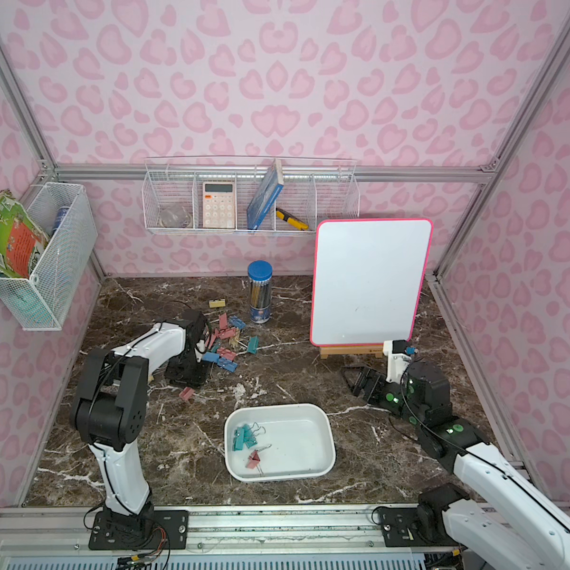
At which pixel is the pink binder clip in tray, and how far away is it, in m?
(254, 458), 0.804 m
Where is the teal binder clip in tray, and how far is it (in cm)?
(242, 435), 86.3 cm
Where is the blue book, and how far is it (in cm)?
(260, 209), 92.0 cm
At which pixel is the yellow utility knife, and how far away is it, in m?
(298, 223), 0.982 m
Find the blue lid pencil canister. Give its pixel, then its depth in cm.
(260, 272), 97.1 cm
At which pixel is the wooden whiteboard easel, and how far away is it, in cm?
(335, 350), 98.7 cm
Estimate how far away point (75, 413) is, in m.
0.517
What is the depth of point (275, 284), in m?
1.211
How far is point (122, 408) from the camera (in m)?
0.510
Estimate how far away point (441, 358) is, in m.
1.016
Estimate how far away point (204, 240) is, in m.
1.174
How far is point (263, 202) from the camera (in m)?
0.912
